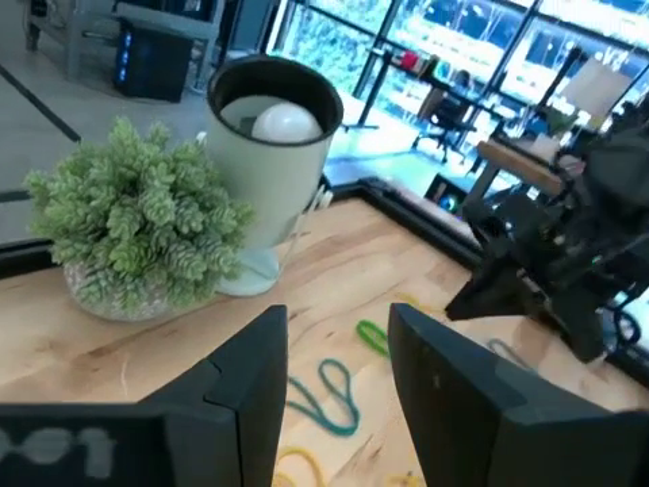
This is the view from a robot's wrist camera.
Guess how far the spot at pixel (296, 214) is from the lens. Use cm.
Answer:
39.8
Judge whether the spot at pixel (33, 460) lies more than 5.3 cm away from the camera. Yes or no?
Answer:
no
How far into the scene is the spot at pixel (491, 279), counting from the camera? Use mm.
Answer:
435
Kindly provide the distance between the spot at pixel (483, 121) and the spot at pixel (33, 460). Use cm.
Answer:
416.4
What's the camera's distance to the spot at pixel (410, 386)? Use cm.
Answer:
9.1
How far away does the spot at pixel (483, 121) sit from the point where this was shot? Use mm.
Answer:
3817
